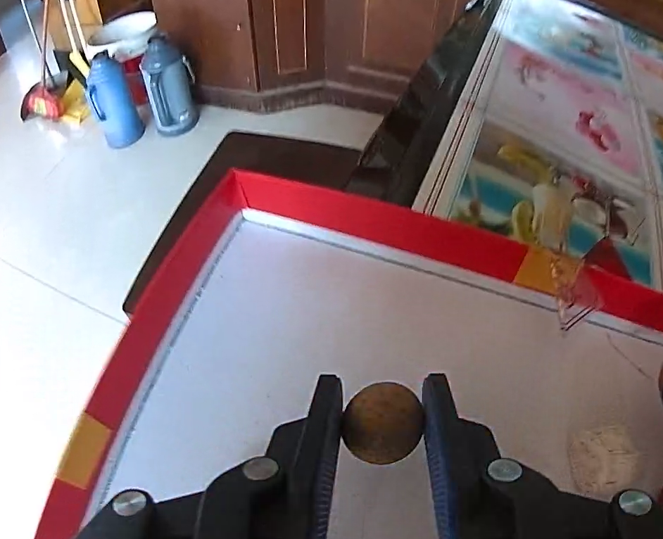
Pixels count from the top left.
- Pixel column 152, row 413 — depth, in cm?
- approximately 14.1 centimetres
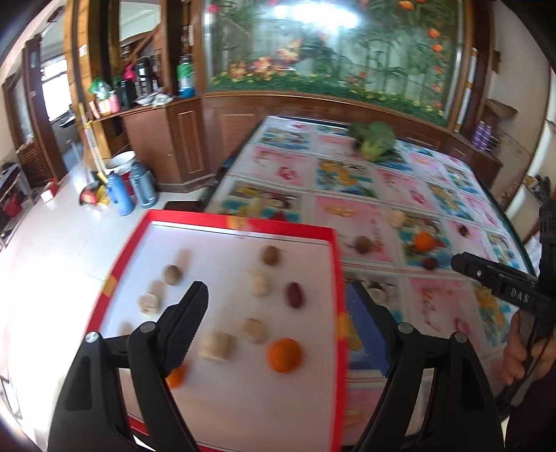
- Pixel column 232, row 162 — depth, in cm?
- approximately 42.5 centimetres
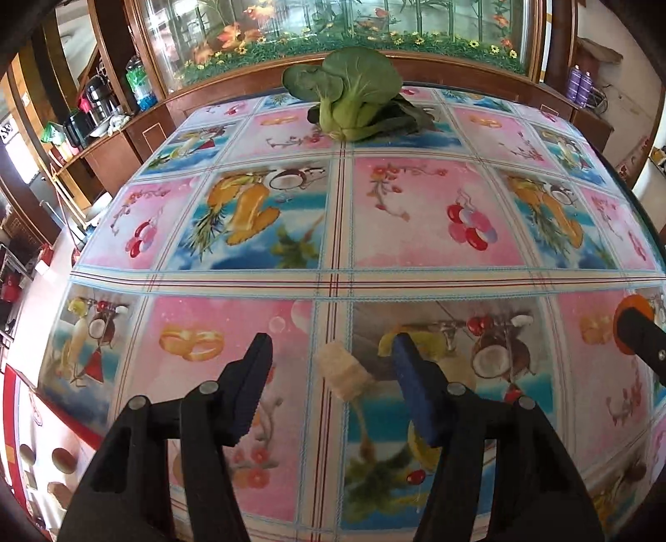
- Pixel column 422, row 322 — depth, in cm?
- approximately 13.1 centimetres
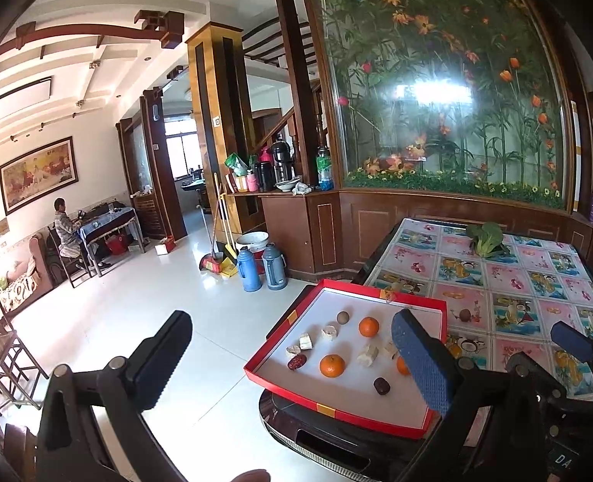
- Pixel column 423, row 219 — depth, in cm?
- approximately 82.9 centimetres
